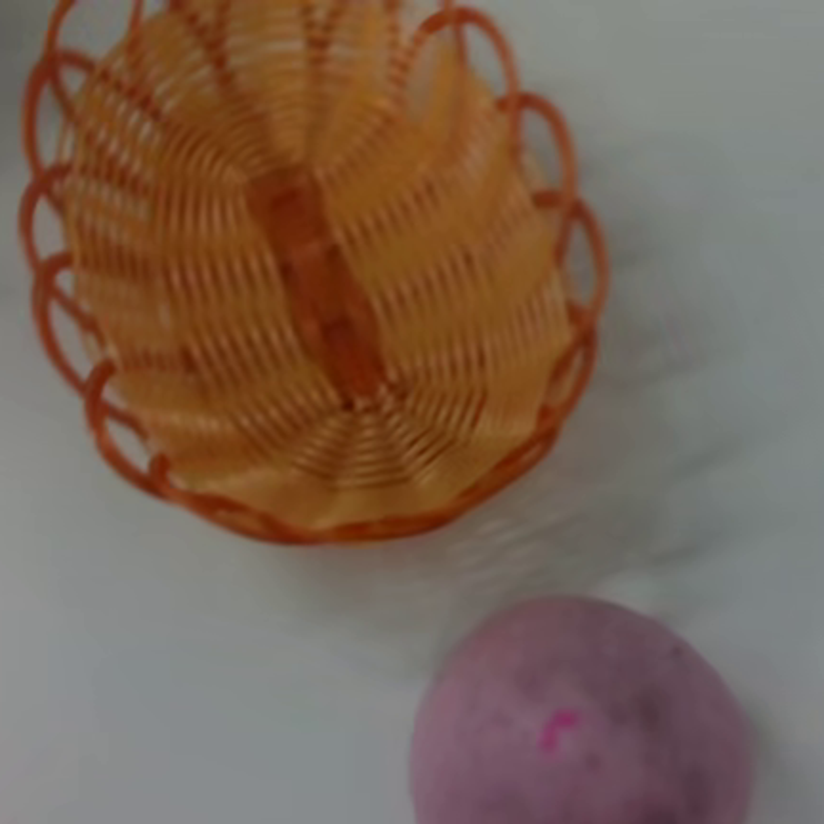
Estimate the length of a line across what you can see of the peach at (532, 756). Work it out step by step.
Physical span ≈ 6.5 cm
Edge pixels: (411, 756), (752, 756)
Span in the image = 752 - 411 = 341 px
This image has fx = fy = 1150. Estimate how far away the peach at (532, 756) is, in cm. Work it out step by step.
Distance from the camera = focal length * physical span / span in the image = 1150 * 6.5 / 341 = 21.9 cm
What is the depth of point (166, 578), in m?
0.272
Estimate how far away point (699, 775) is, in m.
0.206
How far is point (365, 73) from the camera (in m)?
0.308
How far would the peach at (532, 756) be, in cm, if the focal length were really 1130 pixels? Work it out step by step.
Distance from the camera = focal length * physical span / span in the image = 1130 * 6.5 / 341 = 21.5 cm
